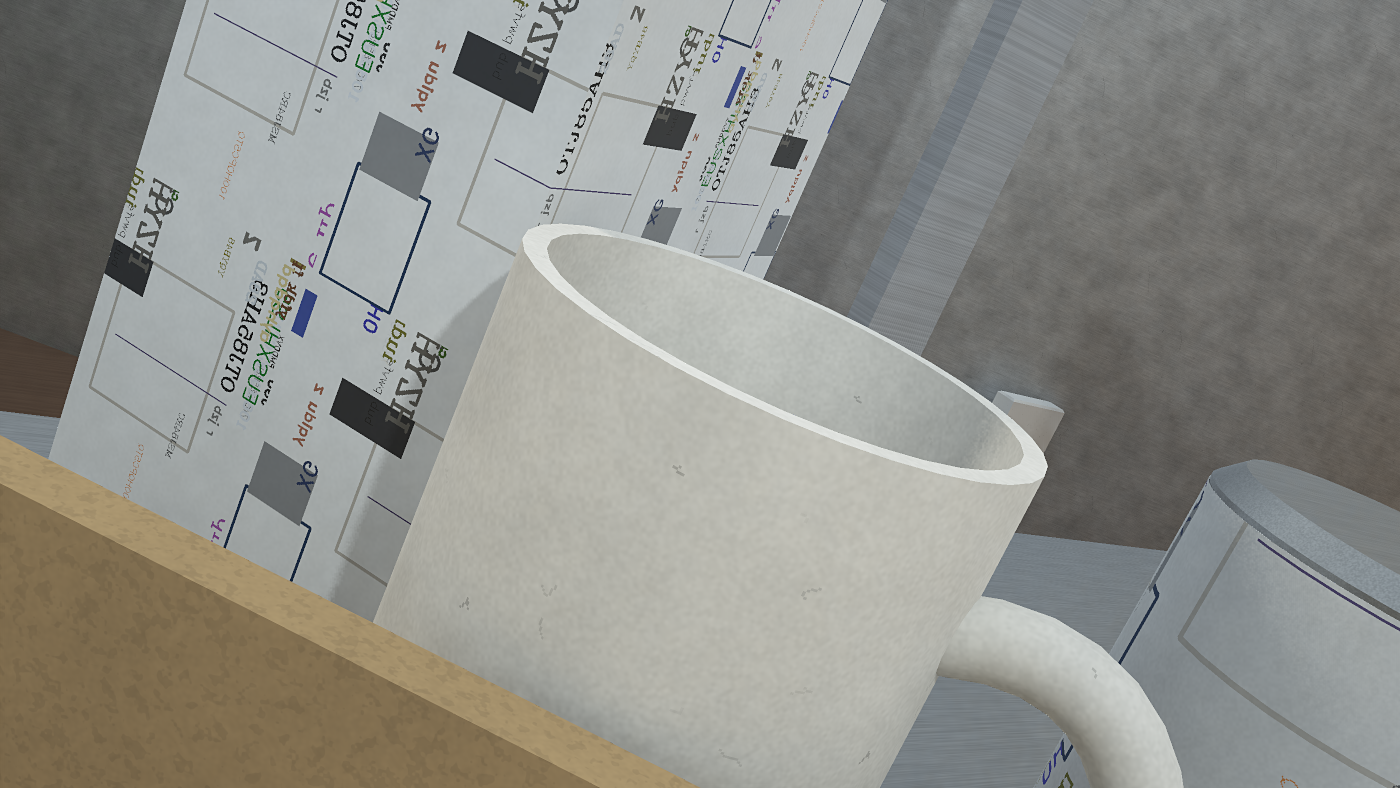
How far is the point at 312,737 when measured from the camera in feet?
0.428

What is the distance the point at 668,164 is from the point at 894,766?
175mm

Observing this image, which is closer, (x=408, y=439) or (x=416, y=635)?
(x=416, y=635)

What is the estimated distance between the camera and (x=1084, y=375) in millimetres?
2552

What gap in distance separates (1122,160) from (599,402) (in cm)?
246.2

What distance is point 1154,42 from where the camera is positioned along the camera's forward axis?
2.371 m

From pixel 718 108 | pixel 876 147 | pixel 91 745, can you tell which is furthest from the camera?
pixel 876 147

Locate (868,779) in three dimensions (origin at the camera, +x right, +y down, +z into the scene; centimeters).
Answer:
(1.9, 4.4, 15.4)

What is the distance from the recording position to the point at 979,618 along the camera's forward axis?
0.498 ft

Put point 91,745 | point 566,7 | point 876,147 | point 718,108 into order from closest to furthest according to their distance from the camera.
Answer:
point 91,745 < point 566,7 < point 718,108 < point 876,147

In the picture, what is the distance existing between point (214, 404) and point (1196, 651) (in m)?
0.155

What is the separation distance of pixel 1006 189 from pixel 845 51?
2277 millimetres

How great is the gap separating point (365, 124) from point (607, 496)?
0.081 metres

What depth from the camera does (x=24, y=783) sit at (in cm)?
13.8

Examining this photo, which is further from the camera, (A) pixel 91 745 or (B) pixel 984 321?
(B) pixel 984 321

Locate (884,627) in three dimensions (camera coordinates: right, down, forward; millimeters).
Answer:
(19, 24, 140)

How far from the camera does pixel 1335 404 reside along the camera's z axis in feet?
8.482

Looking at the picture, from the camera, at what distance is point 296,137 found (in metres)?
0.193

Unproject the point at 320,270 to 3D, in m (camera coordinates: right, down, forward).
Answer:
(-0.055, -0.018, 0.194)

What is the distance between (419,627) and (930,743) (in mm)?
217

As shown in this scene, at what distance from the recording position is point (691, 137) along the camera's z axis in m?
0.208

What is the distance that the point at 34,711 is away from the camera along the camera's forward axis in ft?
0.447

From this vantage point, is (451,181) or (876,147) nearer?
(451,181)
